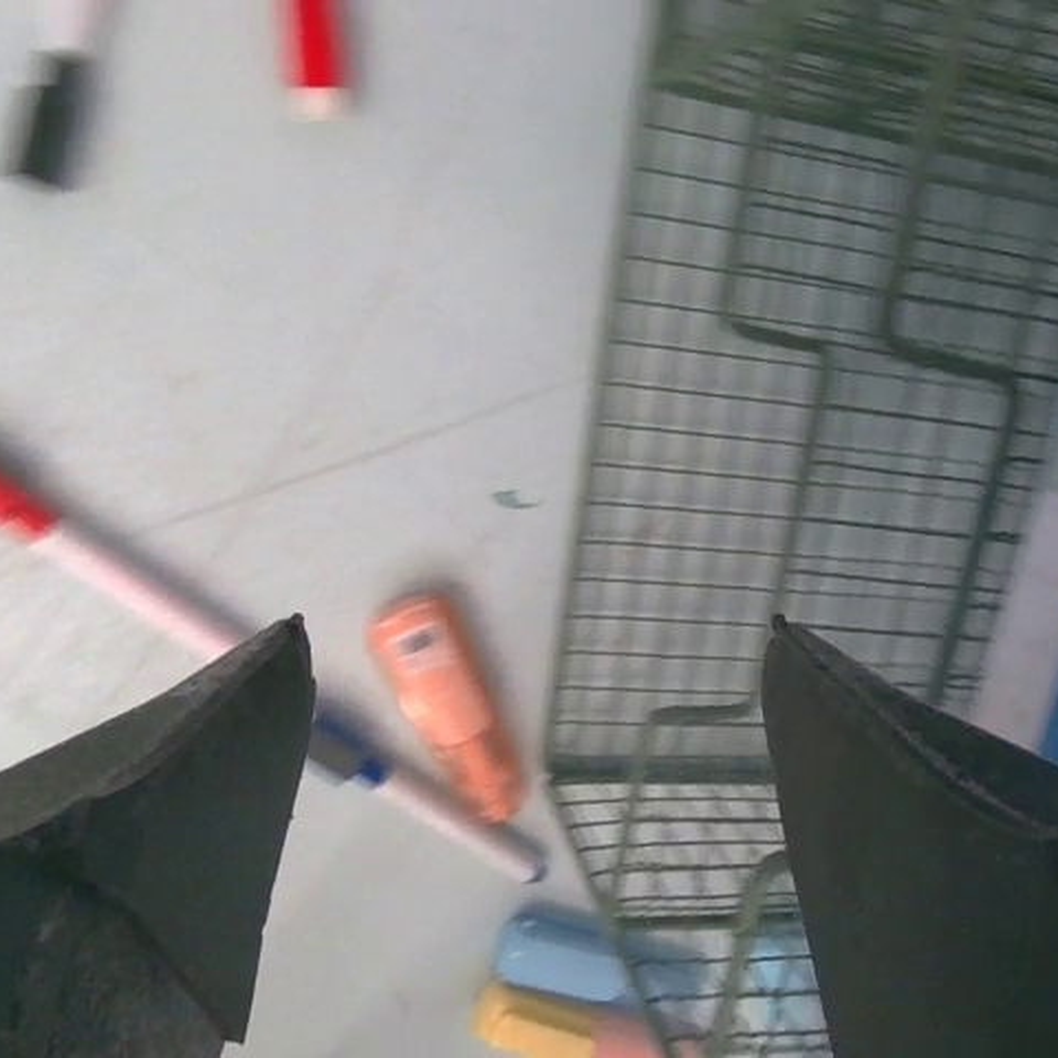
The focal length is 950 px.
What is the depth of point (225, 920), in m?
0.106
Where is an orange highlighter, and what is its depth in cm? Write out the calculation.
Pixel: (417, 640)
Endpoints: (418, 727), (487, 693)
Apparent size = sqrt((487 - 418)**2 + (727 - 693)**2) = 77 px
Real size ~ 2.5 cm
Depth = focal length * real size / apparent size = 950 * 2.5 / 77 = 30.8 cm
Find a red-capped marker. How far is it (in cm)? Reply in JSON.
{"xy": [314, 42], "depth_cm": 24.3}
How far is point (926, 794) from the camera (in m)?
0.086
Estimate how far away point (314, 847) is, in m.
0.319
